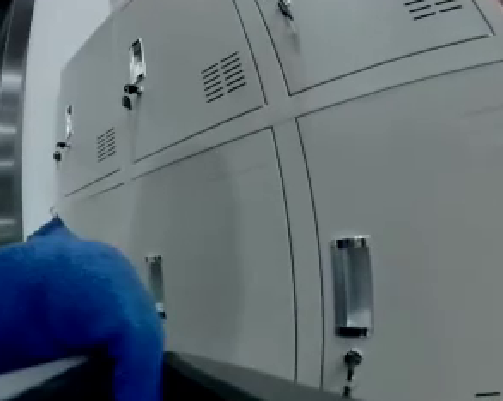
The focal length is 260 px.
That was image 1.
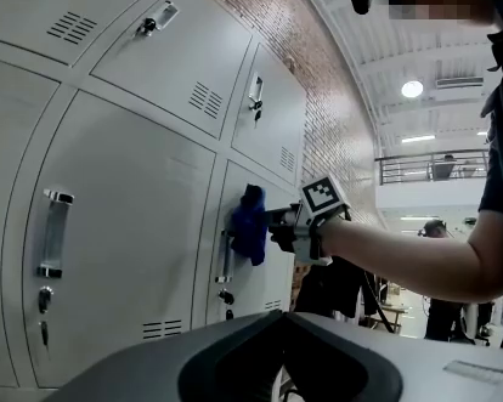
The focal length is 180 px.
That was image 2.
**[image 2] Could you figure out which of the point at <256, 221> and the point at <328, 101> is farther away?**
The point at <328, 101>.

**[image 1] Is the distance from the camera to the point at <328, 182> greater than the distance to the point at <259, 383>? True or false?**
True.

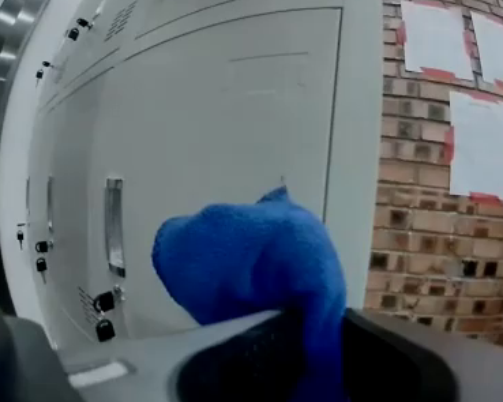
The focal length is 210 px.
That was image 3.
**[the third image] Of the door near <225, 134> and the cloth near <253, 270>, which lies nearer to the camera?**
The cloth.

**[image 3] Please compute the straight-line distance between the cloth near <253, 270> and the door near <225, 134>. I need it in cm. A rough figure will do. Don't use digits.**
Ten centimetres.

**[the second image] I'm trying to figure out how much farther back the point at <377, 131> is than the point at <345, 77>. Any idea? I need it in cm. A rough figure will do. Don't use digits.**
One hundred twenty centimetres.

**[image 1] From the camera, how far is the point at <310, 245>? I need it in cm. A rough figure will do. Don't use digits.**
Thirty-one centimetres.

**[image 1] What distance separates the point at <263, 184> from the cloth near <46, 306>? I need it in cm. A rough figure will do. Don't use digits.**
Thirty centimetres.

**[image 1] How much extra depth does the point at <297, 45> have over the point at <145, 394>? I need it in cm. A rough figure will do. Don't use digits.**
Twenty-six centimetres.

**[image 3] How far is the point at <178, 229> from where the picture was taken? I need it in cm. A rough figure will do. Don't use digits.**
Eleven centimetres.

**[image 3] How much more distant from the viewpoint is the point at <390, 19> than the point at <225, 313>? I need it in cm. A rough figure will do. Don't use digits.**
Thirty-two centimetres.

